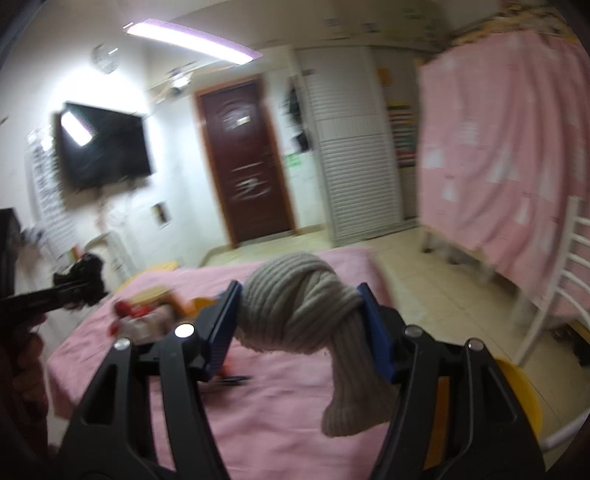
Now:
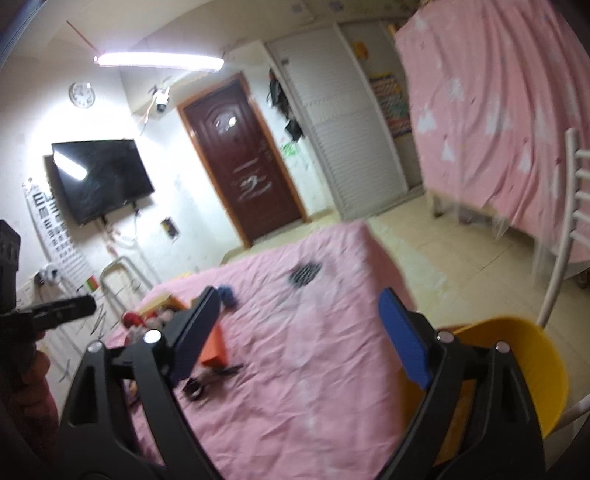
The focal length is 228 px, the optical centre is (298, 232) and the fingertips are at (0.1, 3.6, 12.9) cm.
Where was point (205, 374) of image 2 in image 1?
[212, 381]
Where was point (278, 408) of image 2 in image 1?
[289, 423]
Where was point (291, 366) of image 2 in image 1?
[301, 383]
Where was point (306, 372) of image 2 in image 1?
[316, 390]
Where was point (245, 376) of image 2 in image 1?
[252, 389]
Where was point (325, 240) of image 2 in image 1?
[334, 260]
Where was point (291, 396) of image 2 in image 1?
[302, 413]
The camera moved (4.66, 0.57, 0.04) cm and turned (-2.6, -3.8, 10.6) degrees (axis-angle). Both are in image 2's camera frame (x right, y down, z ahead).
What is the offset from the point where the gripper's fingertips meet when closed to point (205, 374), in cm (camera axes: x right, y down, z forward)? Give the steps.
In image 1: (212, 381)
Lens distortion: too large to triangulate
Estimated depth ≈ 18.2 cm
Right of the camera ≈ -9.3 cm
Down from the camera ≈ 14.2 cm
Offset = (right, down, depth) - fingertips = (-9.3, 14.2, 18.2) - (0.1, 3.6, 12.9) = (-9.4, 10.6, 5.3) cm
Between the fingers? no
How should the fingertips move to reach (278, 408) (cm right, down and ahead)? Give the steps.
In image 1: (289, 423)
Lens distortion: too large to triangulate
Estimated depth ≈ 14.2 cm
Right of the camera ≈ -1.6 cm
Down from the camera ≈ 14.0 cm
Offset = (right, down, depth) - fingertips = (-1.6, 14.0, 14.2) - (0.1, 3.6, 12.9) = (-1.7, 10.4, 1.3) cm
Between the fingers? no
